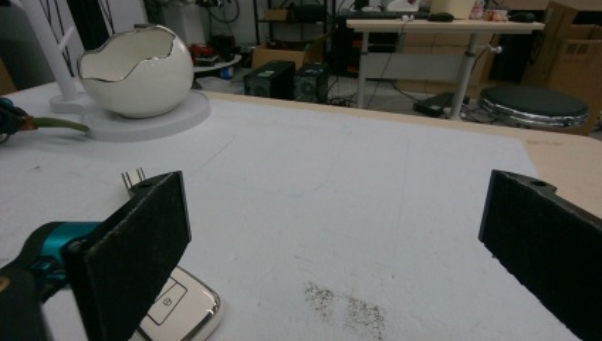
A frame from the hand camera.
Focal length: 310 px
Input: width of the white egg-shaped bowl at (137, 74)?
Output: Roughly 12.9 cm.
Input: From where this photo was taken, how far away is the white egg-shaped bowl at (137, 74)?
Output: Roughly 34.9 cm.
